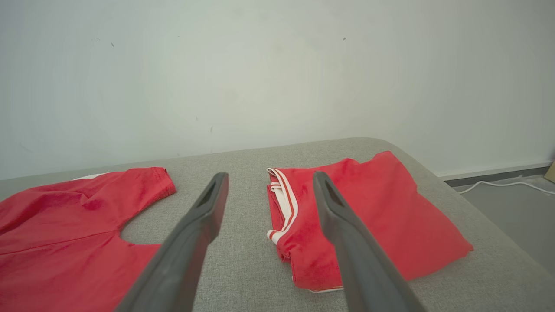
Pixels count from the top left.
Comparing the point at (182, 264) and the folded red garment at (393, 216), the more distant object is the folded red garment at (393, 216).
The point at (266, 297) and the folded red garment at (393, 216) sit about 16 centimetres from each other.
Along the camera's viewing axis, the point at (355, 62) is 55 centimetres out.
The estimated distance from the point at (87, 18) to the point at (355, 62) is 64 centimetres.
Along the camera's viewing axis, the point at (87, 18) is 44 centimetres out.
